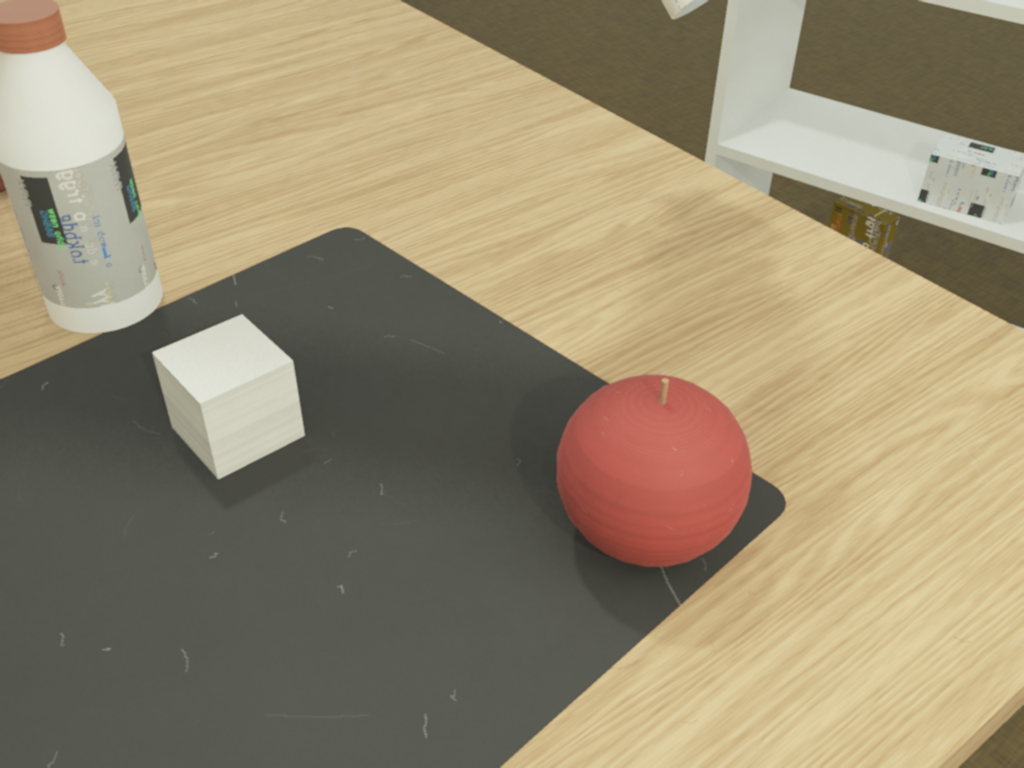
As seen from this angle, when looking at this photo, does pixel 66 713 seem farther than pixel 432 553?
No

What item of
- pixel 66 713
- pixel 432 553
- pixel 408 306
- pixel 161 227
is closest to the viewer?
pixel 66 713

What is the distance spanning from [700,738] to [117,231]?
0.346 metres

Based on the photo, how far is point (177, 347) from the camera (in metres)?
0.439

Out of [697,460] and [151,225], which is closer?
[697,460]

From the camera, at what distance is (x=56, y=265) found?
0.490 metres

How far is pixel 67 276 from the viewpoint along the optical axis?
1.620 feet

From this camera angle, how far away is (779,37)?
5.136ft

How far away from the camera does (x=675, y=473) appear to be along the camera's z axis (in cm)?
36.2

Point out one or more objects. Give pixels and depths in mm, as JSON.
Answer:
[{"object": "cube", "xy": [230, 394], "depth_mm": 420}]

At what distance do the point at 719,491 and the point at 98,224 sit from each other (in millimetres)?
310

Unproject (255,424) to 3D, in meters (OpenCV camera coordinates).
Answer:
(-0.108, 0.017, 0.437)

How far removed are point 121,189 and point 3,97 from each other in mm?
62

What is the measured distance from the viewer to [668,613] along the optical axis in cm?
38.8

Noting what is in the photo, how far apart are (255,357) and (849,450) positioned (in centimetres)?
26.1

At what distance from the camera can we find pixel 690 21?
2.696 m

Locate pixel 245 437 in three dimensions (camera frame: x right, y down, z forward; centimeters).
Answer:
(-11.2, 2.3, 43.7)

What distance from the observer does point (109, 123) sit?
0.467 metres
